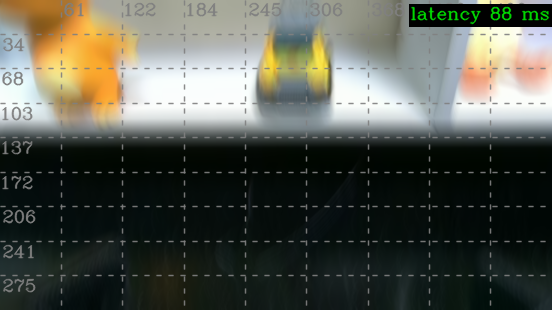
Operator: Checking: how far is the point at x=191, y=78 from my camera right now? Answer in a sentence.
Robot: The z-distance from the camera to the point at x=191, y=78 is 381mm.
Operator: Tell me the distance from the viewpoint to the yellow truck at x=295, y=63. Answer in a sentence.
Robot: Looking through the camera, the yellow truck at x=295, y=63 is about 279mm away.
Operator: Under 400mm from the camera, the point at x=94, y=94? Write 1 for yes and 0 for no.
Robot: 1
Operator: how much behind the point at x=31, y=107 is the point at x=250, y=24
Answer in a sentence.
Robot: Taking the point at x=31, y=107 as the reference, the point at x=250, y=24 is farther away by 101mm.
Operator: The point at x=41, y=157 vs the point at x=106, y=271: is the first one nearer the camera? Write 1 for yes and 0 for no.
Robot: 0
